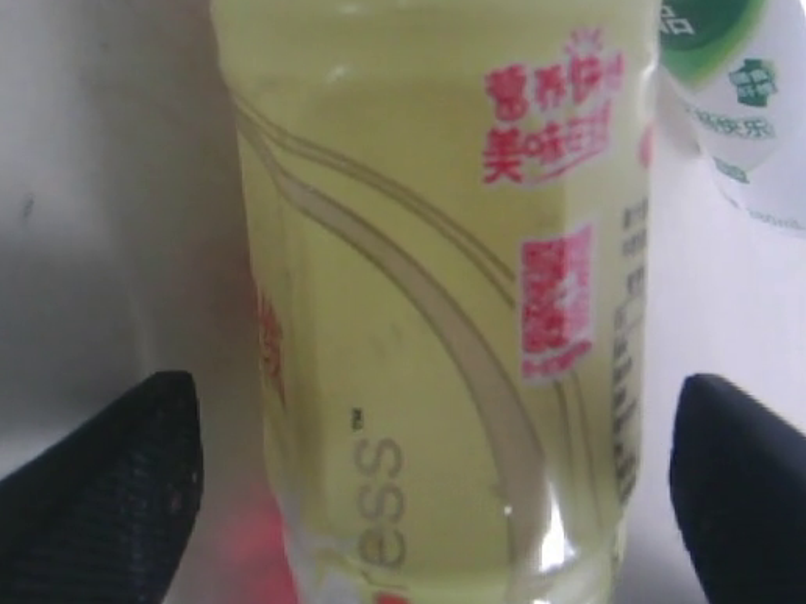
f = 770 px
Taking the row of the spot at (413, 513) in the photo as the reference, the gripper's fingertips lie above it.
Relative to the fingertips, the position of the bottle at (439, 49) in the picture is higher.
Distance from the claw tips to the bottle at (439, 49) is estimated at 6.2 centimeters.
